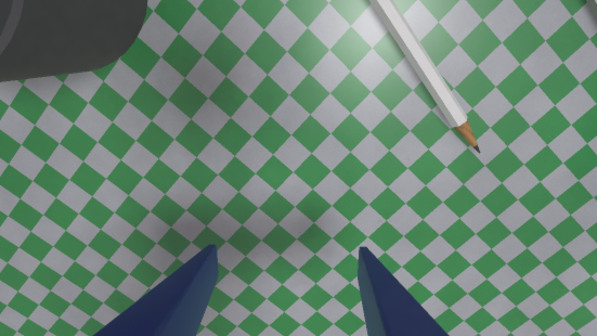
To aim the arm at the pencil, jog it 6.5 cm to the right and 8.4 cm up.
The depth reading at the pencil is 19.0 cm.
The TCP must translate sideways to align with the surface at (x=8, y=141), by 16.8 cm to the left.
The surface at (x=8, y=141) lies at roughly 21.7 cm from the camera.
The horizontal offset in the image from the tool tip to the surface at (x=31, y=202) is 16.4 cm to the left.
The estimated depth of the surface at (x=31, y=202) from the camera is 23.0 cm.
